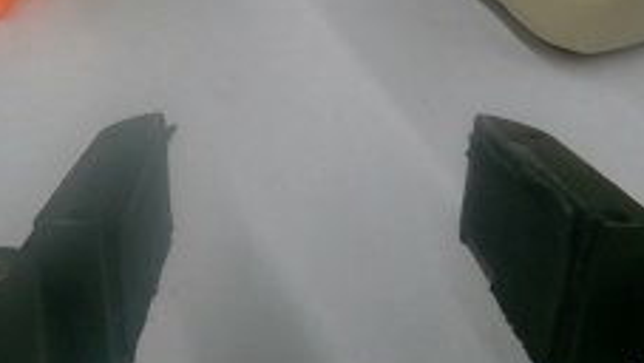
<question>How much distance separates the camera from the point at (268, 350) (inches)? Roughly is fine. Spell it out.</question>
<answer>five inches</answer>
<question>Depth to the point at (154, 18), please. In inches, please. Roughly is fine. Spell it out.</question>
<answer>eight inches</answer>
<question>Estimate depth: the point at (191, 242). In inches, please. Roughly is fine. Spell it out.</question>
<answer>six inches</answer>
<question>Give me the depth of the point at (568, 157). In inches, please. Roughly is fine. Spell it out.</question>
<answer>four inches</answer>
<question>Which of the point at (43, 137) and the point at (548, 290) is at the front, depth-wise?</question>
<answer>the point at (548, 290)</answer>
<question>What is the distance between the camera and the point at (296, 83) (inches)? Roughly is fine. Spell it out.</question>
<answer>seven inches</answer>
